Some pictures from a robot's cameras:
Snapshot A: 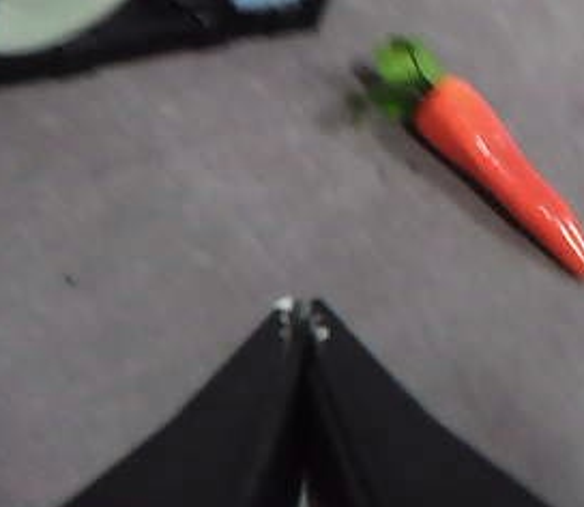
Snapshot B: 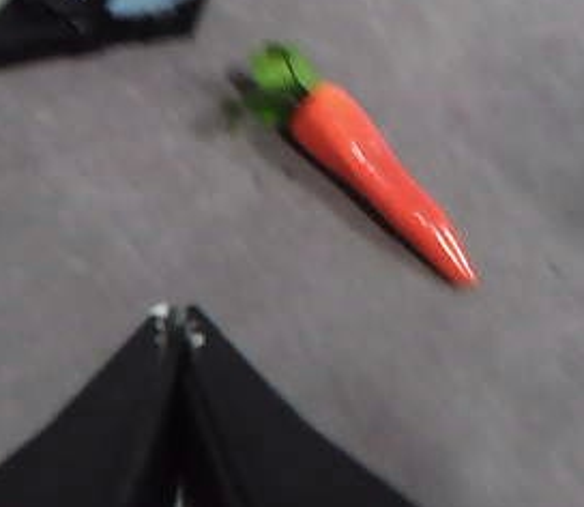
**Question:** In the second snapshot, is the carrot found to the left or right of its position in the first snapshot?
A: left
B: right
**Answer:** A

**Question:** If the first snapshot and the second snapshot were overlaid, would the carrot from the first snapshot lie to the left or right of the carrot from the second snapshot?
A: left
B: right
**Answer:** B

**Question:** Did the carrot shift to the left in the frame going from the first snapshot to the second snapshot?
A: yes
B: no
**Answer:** A

